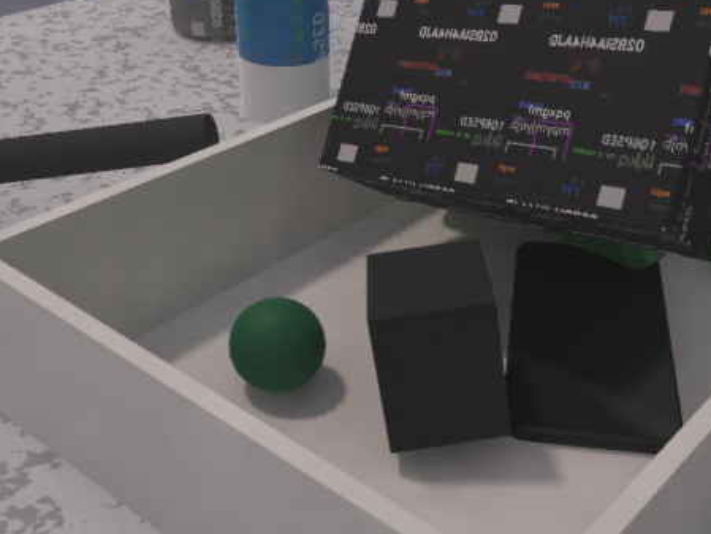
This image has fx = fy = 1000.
Q: Tell me: the point at (208, 247) or the box located at (559, 103), which is nearer the camera?
A: the box located at (559, 103)
Q: For the log: distance between the phone located at (589, 352) and the box located at (559, 103) (cm)?
A: 11.3 cm
Q: quick q: the point at (57, 365) farther from cam than the phone located at (589, 352)?
A: nope
Q: Camera distance of the ball located at (277, 344) (cm)?
A: 39.9 cm
Q: I'd like the distance from the camera to the point at (349, 232). In cm, please.
A: 53.9 cm
